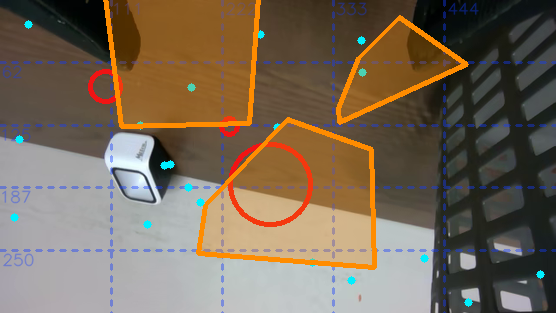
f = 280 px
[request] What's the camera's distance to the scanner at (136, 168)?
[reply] 18.9 in.
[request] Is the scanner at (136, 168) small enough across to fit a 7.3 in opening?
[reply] Yes.
